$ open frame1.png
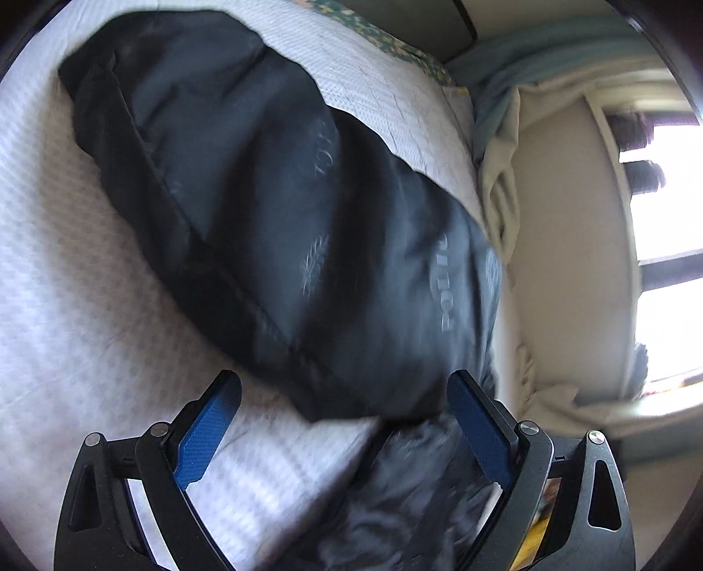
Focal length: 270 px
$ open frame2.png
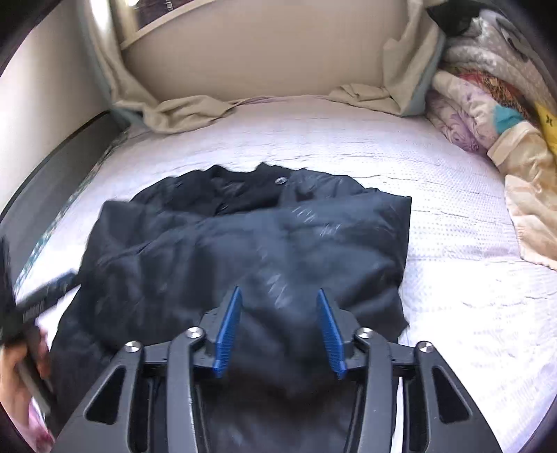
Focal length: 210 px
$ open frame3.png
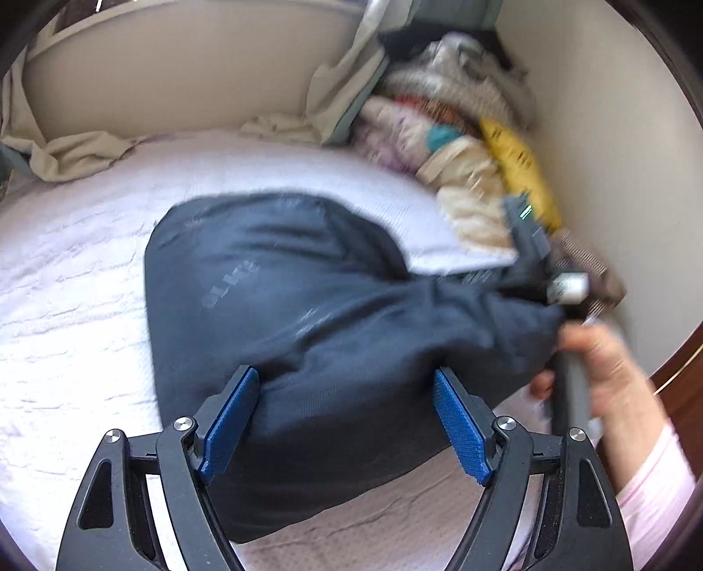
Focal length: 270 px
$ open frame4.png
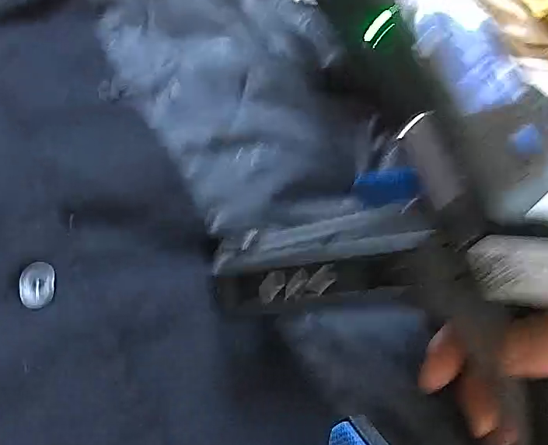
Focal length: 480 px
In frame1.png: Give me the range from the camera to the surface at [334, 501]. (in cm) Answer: 16.5 cm.
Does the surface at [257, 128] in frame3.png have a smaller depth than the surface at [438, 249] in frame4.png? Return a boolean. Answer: False
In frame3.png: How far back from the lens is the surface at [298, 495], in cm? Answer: 10.7 cm.
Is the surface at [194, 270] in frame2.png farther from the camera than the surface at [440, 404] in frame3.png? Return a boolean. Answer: True
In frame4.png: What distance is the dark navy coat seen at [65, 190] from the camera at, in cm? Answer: 19.9 cm.
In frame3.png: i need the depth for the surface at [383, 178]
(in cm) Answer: 61.3 cm.
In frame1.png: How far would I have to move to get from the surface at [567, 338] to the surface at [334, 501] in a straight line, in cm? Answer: 103.8 cm.
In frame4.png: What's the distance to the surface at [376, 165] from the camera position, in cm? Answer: 26.5 cm.
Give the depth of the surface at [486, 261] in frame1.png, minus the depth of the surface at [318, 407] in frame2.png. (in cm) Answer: 4.2 cm.
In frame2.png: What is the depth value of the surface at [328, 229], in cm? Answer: 18.1 cm.
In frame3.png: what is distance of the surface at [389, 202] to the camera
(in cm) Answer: 52.4 cm.
